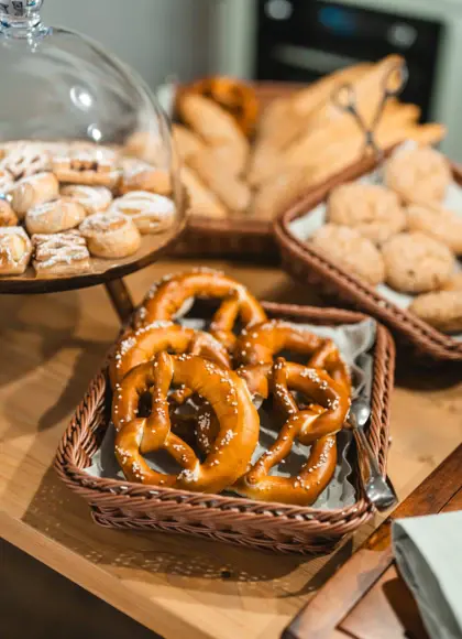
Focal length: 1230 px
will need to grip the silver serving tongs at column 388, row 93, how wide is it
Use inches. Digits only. 3.0
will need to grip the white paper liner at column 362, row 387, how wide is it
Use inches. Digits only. 11.7
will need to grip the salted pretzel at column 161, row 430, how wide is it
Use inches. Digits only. 5.6
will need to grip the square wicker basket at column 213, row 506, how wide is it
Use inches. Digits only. 11.8
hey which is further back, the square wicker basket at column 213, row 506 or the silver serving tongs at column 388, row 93 silver serving tongs
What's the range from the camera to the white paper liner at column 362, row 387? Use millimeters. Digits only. 1314
